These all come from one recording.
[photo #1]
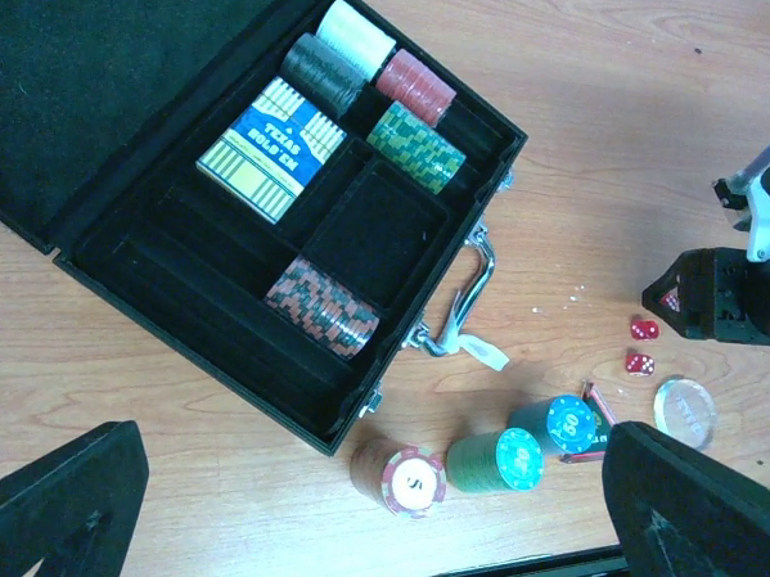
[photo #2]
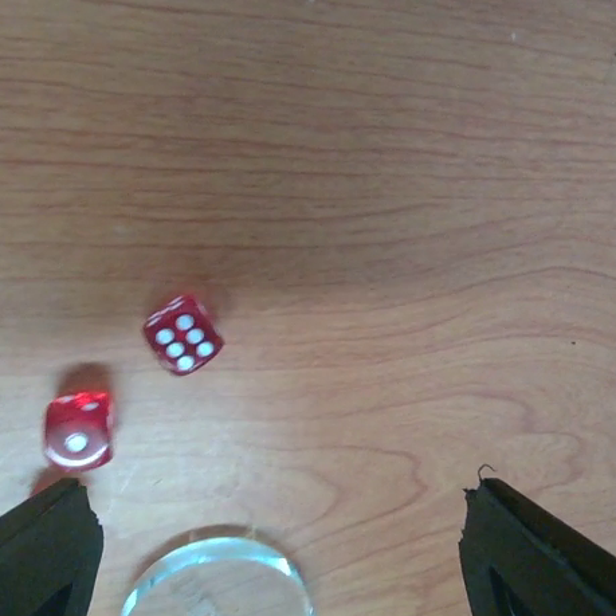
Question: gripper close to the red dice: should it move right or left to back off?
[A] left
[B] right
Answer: [B] right

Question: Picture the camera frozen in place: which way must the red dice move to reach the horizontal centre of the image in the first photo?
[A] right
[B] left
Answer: [B] left

